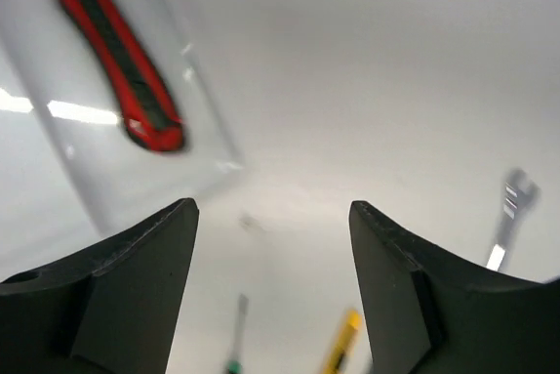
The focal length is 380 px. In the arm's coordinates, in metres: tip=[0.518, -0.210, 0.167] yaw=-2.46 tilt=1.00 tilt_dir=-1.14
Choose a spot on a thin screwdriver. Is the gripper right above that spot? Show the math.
Thin screwdriver: pixel (234, 367)
Where the gripper would land: (211, 199)
Offset right in the image ≈ 0.020 m
Offset up in the image ≈ -0.126 m
Image right, in the arm's axes = (cos(yaw), sin(yaw)) = (cos(-2.46), sin(-2.46)) = (-0.777, -0.630)
Image up, in the arm's axes = (-sin(yaw), cos(yaw)) = (0.630, -0.777)
Move = offset right · image right + offset up · image up = 0.020 · (-0.777, -0.630) + (-0.126) · (0.630, -0.777) = (-0.095, 0.085) m
Goal = tip + move = (0.518, -0.210) + (-0.095, 0.085) = (0.423, -0.125) m
Length of the move = √((-0.095)² + 0.085²) = 0.127 m
Lined up (within 0.02 m)? 0.127 ≥ 0.02, so no
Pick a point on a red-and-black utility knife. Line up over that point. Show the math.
Red-and-black utility knife: pixel (153, 124)
Where the gripper would land: (211, 199)
Offset right in the image ≈ -0.043 m
Offset up in the image ≈ 0.050 m
Image right, in the arm's axes = (cos(yaw), sin(yaw)) = (cos(-2.46), sin(-2.46)) = (-0.777, -0.630)
Image up, in the arm's axes = (-sin(yaw), cos(yaw)) = (0.630, -0.777)
Move = offset right · image right + offset up · image up = -0.043 · (-0.777, -0.630) + 0.050 · (0.630, -0.777) = (0.065, -0.012) m
Goal = tip + move = (0.518, -0.210) + (0.065, -0.012) = (0.583, -0.222) m
Length of the move = √(0.065² + (-0.012)²) = 0.066 m
Lined up before the move (within 0.02 m)? 0.066 ≥ 0.02, so no
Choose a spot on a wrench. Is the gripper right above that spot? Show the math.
Wrench: pixel (520, 197)
Where the gripper would land: (211, 199)
Offset right in the image ≈ 0.301 m
Offset up in the image ≈ 0.002 m
Image right, in the arm's axes = (cos(yaw), sin(yaw)) = (cos(-2.46), sin(-2.46)) = (-0.777, -0.630)
Image up, in the arm's axes = (-sin(yaw), cos(yaw)) = (0.630, -0.777)
Move = offset right · image right + offset up · image up = 0.301 · (-0.777, -0.630) + 0.002 · (0.630, -0.777) = (-0.233, -0.191) m
Goal = tip + move = (0.518, -0.210) + (-0.233, -0.191) = (0.285, -0.401) m
Length of the move = √((-0.233)² + (-0.191)²) = 0.301 m
Lined up (within 0.02 m)? 0.301 ≥ 0.02, so no
